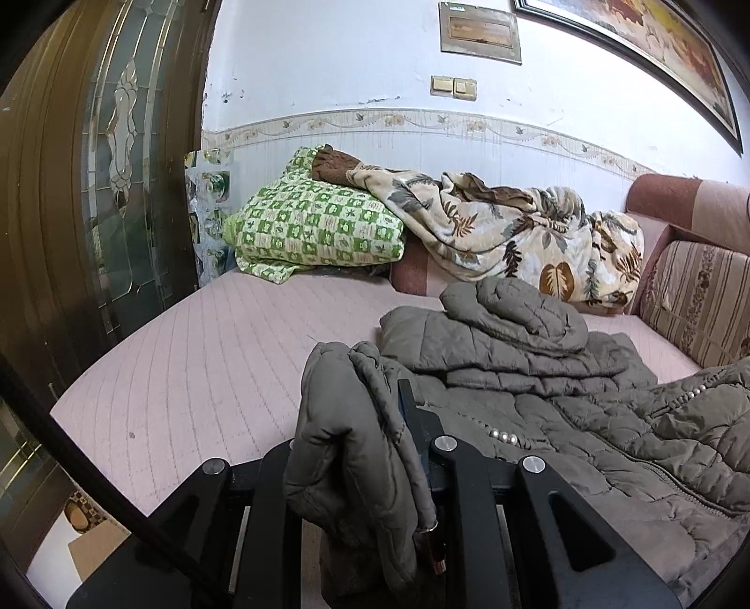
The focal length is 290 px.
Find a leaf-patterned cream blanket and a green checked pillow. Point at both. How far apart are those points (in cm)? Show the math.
Leaf-patterned cream blanket: pixel (535, 235), depth ≈ 72.1 cm
Green checked pillow: pixel (300, 223), depth ≈ 71.7 cm
Offset in the image plane ≈ 65.8 cm
Depth offset = 72.1 − 71.7 = 0.4 cm
Straight-line distance = √(offset in the image plane² + depth offset²) = √(65.8² + 0.4²) = 65.8 cm
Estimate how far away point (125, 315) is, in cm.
72.8
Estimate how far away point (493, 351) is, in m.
0.376
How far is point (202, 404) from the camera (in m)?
0.328
